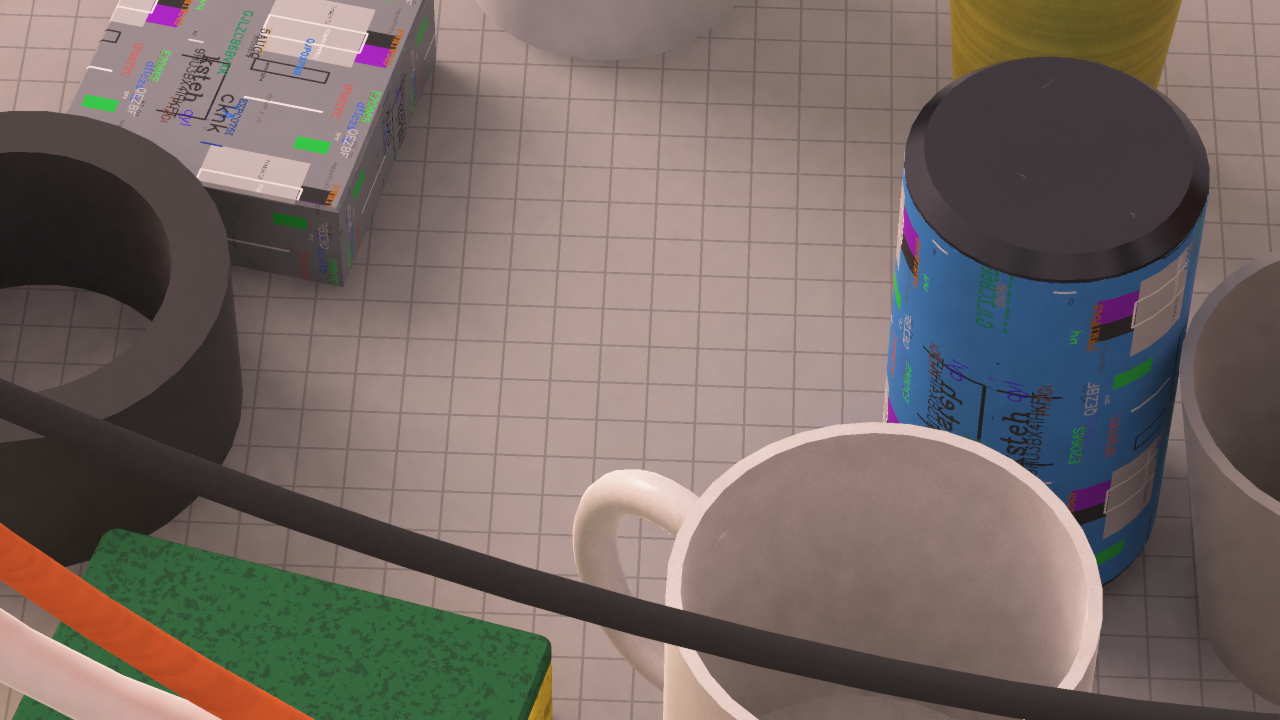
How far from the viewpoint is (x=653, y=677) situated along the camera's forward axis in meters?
0.939

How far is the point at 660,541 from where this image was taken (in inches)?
39.15

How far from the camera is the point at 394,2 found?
106.9 cm

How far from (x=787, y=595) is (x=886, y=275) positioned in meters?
0.146

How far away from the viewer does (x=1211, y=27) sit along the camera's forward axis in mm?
1106

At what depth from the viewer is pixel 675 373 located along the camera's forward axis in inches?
40.47

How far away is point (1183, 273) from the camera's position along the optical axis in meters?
0.911

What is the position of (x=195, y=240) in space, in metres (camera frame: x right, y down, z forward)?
(-0.104, -0.028, 0.990)

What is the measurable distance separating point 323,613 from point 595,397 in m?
0.110

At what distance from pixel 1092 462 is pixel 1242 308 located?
0.049 meters

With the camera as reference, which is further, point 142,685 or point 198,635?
point 198,635

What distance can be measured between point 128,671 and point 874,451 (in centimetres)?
17.4

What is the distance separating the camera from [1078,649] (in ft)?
2.886

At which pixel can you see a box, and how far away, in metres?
(271,112), 1.044 metres

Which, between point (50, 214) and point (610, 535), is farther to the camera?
point (50, 214)

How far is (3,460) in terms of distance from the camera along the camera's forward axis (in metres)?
0.955

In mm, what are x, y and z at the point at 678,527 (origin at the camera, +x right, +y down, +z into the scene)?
(8, 35, 892)

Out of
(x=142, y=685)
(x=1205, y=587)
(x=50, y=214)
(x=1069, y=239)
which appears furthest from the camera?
(x=50, y=214)
